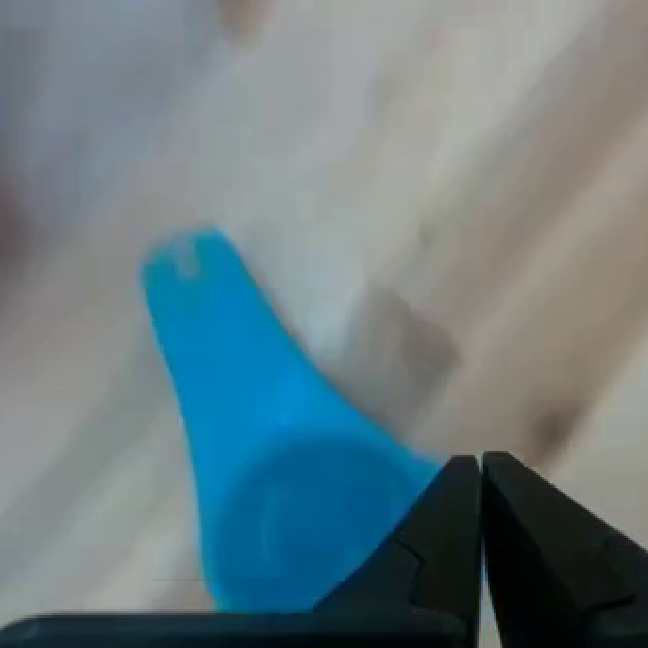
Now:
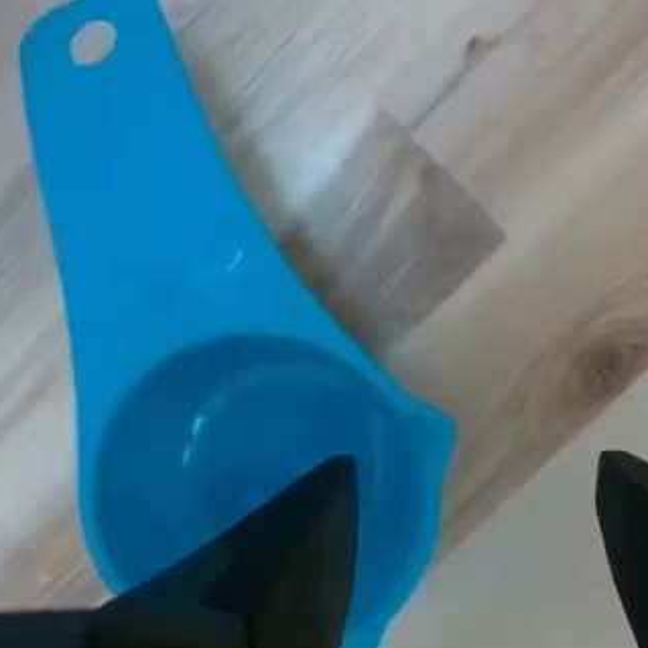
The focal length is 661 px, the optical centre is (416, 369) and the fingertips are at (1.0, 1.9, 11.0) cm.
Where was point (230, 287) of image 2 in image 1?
[293, 407]
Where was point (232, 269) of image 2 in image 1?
[293, 395]
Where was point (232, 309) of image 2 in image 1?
[295, 421]
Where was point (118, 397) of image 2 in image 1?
[226, 483]
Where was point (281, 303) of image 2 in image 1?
[326, 414]
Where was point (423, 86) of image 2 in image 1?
[397, 262]
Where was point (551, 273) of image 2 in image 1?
[500, 374]
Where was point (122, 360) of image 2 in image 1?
[227, 459]
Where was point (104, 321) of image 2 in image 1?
[212, 441]
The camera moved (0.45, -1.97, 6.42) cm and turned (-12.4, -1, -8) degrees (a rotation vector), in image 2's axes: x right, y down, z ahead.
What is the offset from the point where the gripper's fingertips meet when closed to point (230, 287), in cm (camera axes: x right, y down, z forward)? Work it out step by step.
Same point in image 1: (293, 407)
Lens distortion: small
Corrected for the turn = (293, 407) rotated by (12.4, 1, 8) degrees = (309, 247)
Disparity in x = 309 - 230 = 79 px
Pixels from centre = 309 - 416 = -107 px
Depth = (focal length × move right - pixels from centre × move ahead) / disparity = (661 × 0.45 - (-107) × 6.42) / 79 = (297.45 - (-686.94)) / 79 = 984.39 / 79 = 12.5 cm
Right of the camera = (x - centre x) × depth / focal length = (230 - 416) × 12.5 / 661 = -3.5 cm
Down from the camera = (y - centre y) × depth / focal length = (287 - 369) × 12.5 / 661 = -1.6 cm
Offset = (right, down, depth) - fingertips = (-3.5, -1.6, 12.5) - (1.0, 1.9, 11.0) = (-4.5, -3.5, 1.5) cm
Would closing now pinch that exact spot? no
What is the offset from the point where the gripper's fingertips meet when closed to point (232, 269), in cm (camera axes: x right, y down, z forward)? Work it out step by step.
Same point in image 1: (293, 395)
Lens distortion: small
Corrected for the turn = (293, 395) rotated by (12.4, 1, 8) degrees = (310, 234)
Disparity in x = 310 - 232 = 78 px
Pixels from centre = 310 - 416 = -106 px
Depth = (focal length × move right - pixels from centre × move ahead) / disparity = (661 × 0.45 - (-106) × 6.42) / 78 = (297.45 - (-680.52)) / 78 = 977.97 / 78 = 12.5 cm
Right of the camera = (x - centre x) × depth / focal length = (232 - 416) × 12.5 / 661 = -3.5 cm
Down from the camera = (y - centre y) × depth / focal length = (269 - 369) × 12.5 / 661 = -1.9 cm
Offset = (right, down, depth) - fingertips = (-3.5, -1.9, 12.5) - (1.0, 1.9, 11.0) = (-4.5, -3.8, 1.5) cm
Would closing now pinch that exact spot? no
